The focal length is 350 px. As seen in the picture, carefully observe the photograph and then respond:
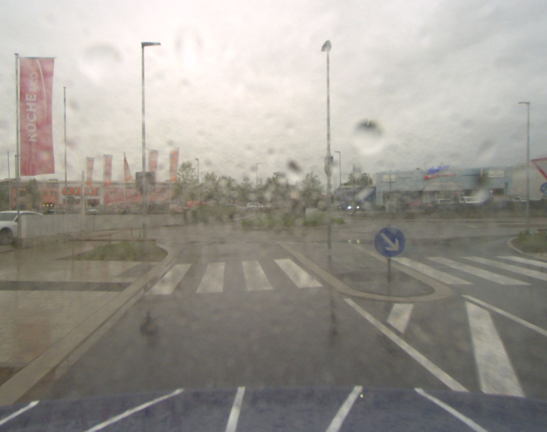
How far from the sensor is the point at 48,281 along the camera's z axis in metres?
7.77

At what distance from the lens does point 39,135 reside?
13636 millimetres

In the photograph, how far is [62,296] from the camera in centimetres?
654

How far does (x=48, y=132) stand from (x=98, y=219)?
1456 inches

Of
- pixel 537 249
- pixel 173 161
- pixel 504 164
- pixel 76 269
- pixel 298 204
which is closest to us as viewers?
pixel 76 269

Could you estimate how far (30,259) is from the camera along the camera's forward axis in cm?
1107

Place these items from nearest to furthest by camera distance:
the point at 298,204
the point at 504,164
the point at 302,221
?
1. the point at 302,221
2. the point at 298,204
3. the point at 504,164

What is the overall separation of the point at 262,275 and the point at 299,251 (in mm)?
4300

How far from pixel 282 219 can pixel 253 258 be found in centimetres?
1407

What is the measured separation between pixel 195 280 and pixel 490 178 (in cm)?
5670

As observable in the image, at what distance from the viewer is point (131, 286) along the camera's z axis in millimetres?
7687

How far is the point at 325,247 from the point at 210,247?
4989mm

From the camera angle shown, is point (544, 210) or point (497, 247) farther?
point (544, 210)

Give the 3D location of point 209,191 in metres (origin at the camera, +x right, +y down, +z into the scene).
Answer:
(-14.52, -5.37, 74.79)

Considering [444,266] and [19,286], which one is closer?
[19,286]

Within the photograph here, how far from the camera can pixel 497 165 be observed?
53.5 metres

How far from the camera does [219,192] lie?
3047 inches

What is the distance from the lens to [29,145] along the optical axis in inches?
539

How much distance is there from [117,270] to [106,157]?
43.7 m

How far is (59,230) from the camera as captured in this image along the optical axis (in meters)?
15.7

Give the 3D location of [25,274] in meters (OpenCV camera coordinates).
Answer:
(-6.53, 1.53, 8.49)

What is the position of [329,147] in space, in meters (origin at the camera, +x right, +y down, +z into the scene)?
(2.07, -2.62, 13.48)
